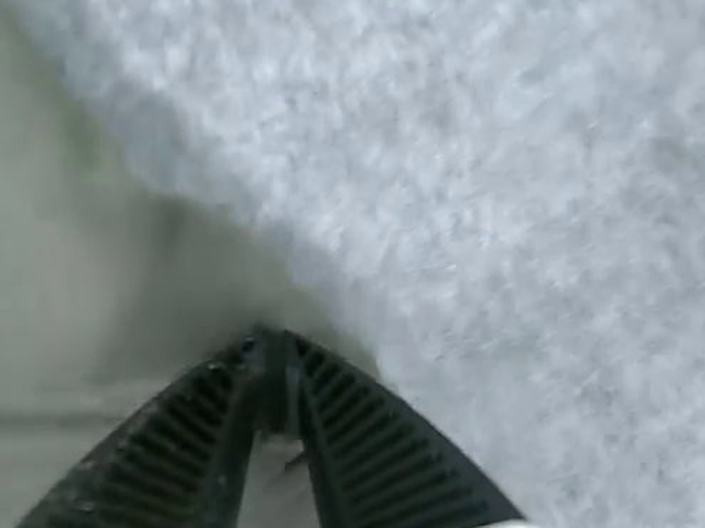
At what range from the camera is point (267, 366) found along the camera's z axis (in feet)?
0.400

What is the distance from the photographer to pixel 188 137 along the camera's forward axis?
0.407ft

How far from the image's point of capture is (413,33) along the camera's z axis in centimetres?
12.8

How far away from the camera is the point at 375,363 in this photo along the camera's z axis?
0.154 m

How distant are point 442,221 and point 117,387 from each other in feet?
0.255

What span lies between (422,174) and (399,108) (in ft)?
0.050

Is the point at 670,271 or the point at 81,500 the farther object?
the point at 670,271

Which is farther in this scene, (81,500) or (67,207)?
(67,207)

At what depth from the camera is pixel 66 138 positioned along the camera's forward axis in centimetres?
11.2

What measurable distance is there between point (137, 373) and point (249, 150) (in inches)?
2.00

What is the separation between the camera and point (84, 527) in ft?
0.263

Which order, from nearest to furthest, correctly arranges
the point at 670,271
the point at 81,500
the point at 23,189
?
the point at 81,500 < the point at 23,189 < the point at 670,271

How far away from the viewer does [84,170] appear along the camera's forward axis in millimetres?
114

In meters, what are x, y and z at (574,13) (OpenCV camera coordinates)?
(0.045, -0.051, 0.135)

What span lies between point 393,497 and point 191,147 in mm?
75

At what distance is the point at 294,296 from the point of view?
140 millimetres

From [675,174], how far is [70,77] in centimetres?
13.4

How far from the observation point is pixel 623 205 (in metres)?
0.156

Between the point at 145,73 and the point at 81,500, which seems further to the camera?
the point at 145,73

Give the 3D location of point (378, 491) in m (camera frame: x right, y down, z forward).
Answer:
(0.004, 0.032, 0.091)

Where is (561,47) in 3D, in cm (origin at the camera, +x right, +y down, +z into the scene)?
(4.3, -4.5, 13.7)

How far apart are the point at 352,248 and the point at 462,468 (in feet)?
0.197

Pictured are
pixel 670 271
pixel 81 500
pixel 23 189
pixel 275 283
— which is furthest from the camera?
pixel 670 271
